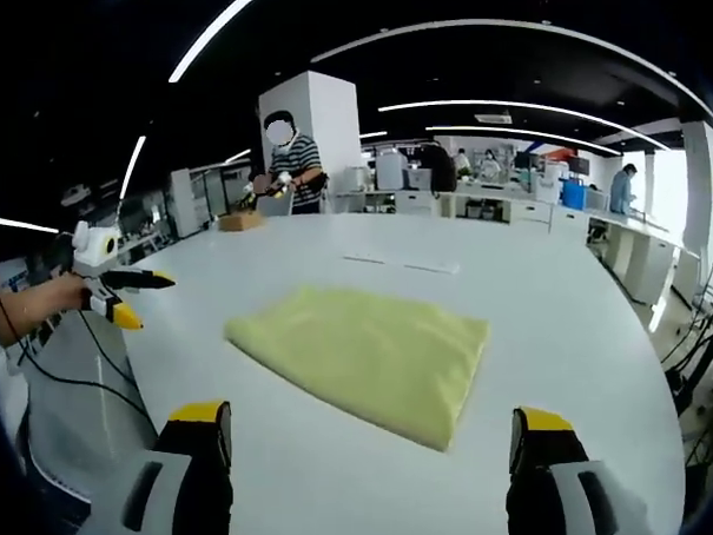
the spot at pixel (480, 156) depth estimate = 500.6 centimetres
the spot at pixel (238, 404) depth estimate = 23.5 centimetres
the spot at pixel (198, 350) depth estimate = 33.7 centimetres
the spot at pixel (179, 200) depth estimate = 434.1 centimetres
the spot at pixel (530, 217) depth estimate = 182.7 centimetres
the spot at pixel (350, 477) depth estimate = 15.2 centimetres
